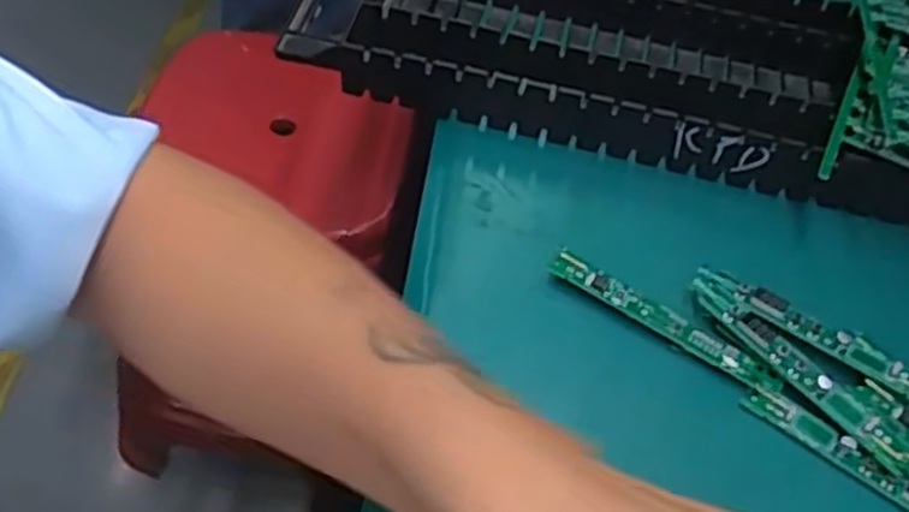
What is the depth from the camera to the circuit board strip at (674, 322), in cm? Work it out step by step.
Edges: (553, 258), (781, 390)
Real size across the line of sight ≈ 11.3 cm
Size in the image = √((781 − 553)² + (390 − 258)²) = 263 px
Focal length ≈ 910 px
Distance from the camera = focal length × real size / size in the image = 910 × 11.3 / 263 = 39.1 cm
